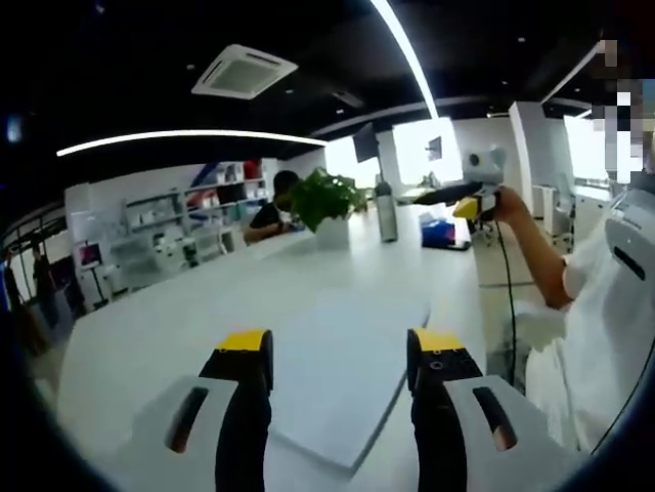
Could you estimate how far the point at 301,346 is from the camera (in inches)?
12.26

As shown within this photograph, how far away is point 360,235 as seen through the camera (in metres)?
1.080

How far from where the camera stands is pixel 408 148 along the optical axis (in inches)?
195.00

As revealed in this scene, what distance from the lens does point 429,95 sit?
3.581 m

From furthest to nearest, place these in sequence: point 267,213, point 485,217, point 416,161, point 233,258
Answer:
point 416,161 > point 267,213 > point 233,258 > point 485,217

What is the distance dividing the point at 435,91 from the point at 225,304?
5259mm

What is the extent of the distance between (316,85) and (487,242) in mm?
3893

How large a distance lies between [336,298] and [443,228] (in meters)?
0.492

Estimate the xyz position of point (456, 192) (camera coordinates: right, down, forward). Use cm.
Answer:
(21.8, -8.9, 34.6)

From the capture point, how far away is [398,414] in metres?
0.168

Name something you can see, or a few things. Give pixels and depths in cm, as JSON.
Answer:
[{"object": "metal bottle", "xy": [386, 213], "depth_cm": 82.4}, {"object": "blue box", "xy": [440, 233], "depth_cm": 71.5}]

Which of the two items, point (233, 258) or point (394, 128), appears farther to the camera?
point (394, 128)

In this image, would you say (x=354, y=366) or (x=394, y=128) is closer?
(x=354, y=366)

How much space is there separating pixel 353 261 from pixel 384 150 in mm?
5290

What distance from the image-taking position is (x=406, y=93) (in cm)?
381.4

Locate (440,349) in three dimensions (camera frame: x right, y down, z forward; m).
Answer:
(0.046, 0.048, 0.081)

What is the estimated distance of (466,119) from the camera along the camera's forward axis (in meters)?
4.248

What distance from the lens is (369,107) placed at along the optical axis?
4438mm
